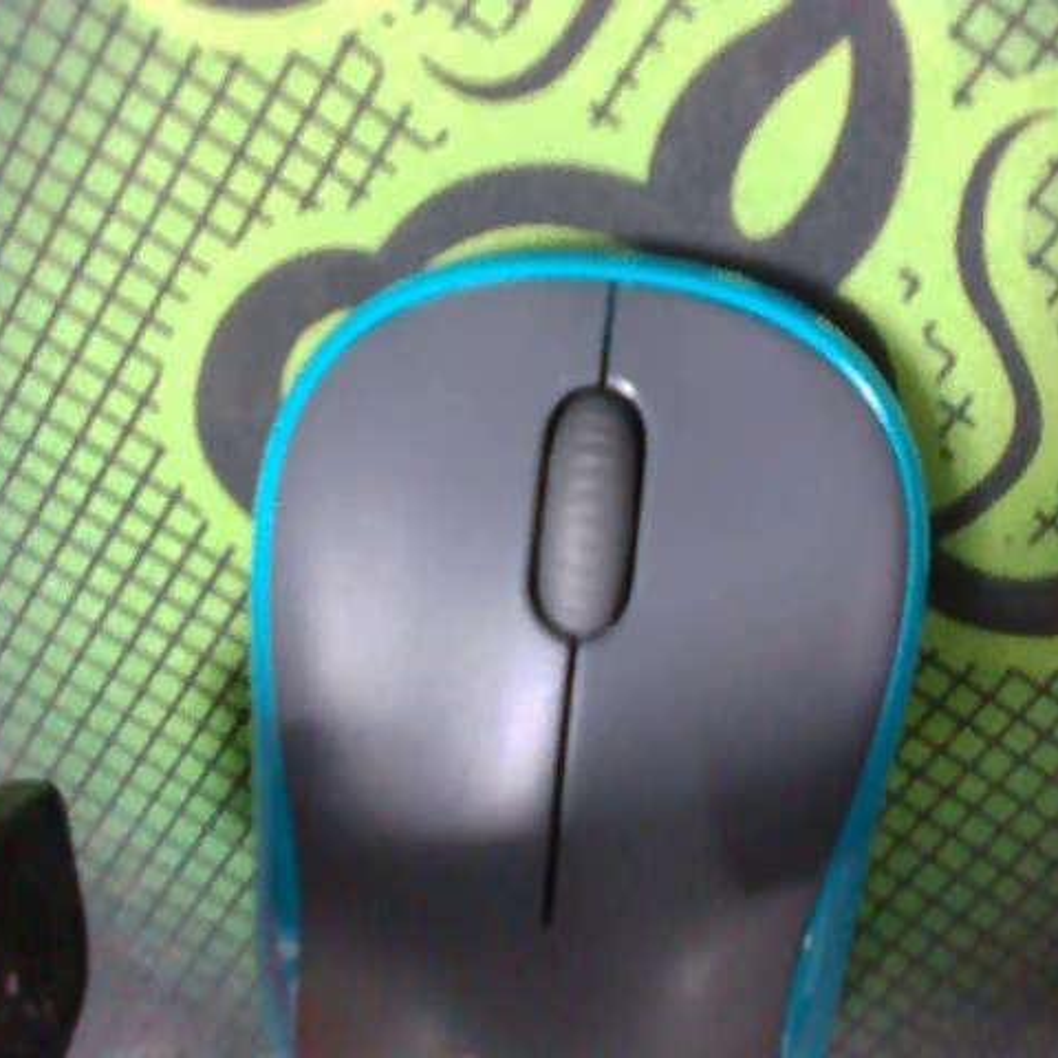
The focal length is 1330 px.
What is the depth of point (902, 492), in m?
0.11
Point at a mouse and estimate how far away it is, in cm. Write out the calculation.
Position in the image: (594, 523)
Endpoints: (252, 654), (915, 654)
Apparent span = 915 - 252 = 663 px
Real span: about 5.5 cm
Distance = focal length * real span / apparent span = 1330 * 5.5 / 663 = 11.0 cm
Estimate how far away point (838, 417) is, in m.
0.11
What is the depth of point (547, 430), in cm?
10.7
